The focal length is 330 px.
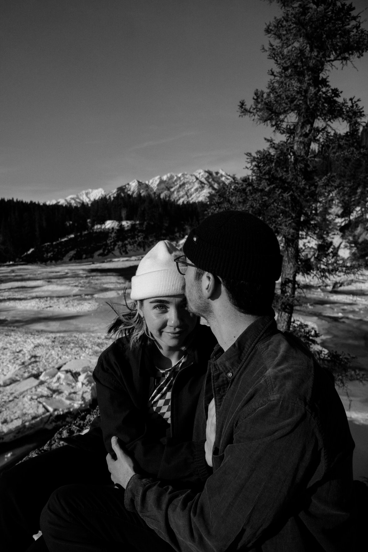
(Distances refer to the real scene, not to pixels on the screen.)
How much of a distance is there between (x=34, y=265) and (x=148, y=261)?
125 feet

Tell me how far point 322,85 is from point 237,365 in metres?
6.46

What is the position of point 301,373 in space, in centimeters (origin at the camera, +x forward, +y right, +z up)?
(125, 45, -37)

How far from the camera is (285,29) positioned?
6255 mm

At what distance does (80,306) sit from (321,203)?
915 cm

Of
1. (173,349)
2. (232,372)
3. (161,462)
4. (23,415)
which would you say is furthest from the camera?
(23,415)

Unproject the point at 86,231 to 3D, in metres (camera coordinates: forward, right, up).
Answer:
(70.34, -20.73, 9.34)

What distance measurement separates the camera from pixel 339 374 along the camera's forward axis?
5982 mm

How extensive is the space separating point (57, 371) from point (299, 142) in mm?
6013

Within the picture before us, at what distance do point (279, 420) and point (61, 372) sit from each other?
16.8 ft

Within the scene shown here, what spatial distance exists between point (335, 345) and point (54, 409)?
6969 millimetres

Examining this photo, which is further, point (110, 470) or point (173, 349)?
point (173, 349)

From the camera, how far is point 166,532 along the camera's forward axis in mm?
1413

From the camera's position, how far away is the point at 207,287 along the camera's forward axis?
169cm

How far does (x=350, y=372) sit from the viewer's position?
20.4 ft

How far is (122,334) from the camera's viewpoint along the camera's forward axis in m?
2.85

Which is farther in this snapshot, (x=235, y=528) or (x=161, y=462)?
(x=161, y=462)

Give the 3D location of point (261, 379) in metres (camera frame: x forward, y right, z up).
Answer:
(1.32, 0.31, -0.41)

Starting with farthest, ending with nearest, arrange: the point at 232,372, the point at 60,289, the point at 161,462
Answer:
the point at 60,289
the point at 161,462
the point at 232,372

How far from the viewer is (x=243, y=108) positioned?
21.7 feet

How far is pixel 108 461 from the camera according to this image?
2.06 meters

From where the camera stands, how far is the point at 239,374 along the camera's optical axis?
1.50 meters

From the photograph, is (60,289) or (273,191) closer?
(273,191)
